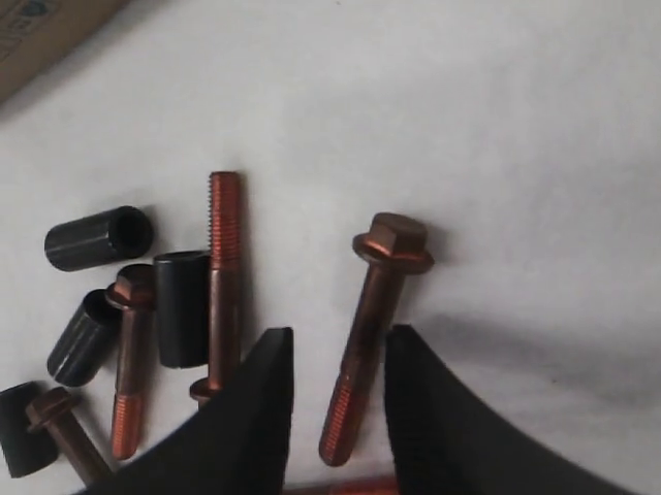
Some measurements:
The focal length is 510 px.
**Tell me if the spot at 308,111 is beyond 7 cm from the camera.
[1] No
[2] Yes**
2

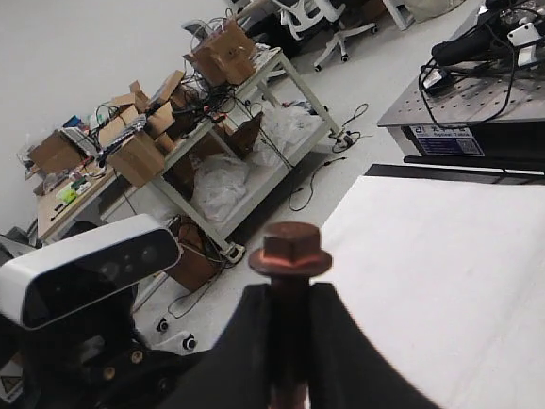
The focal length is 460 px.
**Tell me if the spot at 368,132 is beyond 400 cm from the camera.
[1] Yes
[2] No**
2

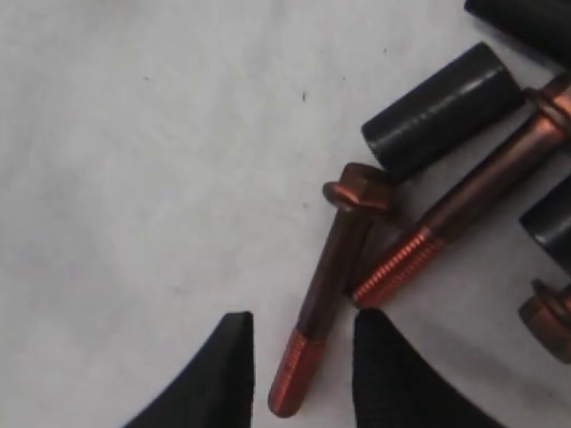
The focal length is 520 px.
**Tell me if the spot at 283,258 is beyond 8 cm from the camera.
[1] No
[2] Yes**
2

